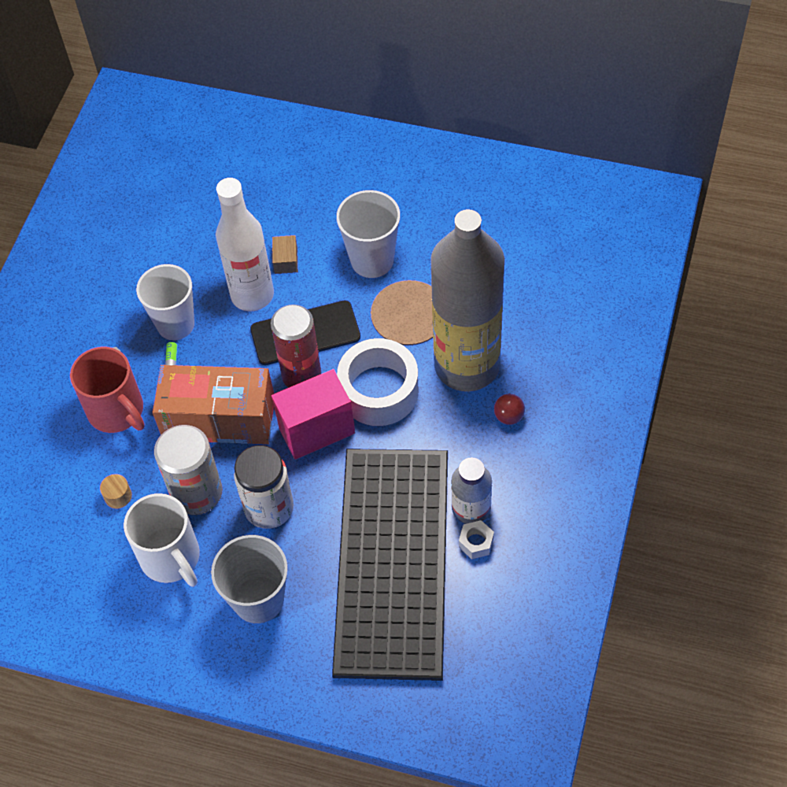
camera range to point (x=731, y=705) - 2.56m
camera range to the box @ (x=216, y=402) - 1.82m
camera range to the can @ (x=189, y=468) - 1.72m
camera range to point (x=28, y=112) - 3.19m
